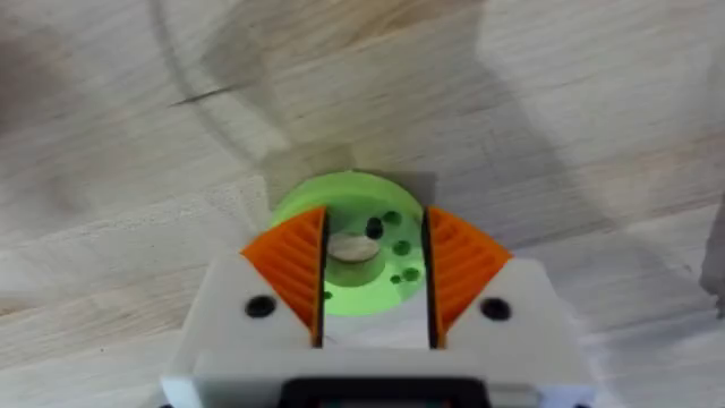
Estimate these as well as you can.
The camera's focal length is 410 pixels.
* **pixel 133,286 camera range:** 255 mm
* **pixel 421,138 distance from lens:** 203 mm
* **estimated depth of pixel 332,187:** 207 mm
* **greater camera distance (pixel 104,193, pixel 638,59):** pixel 104,193
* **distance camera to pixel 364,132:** 201 mm
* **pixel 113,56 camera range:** 181 mm
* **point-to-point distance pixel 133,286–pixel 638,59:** 297 mm
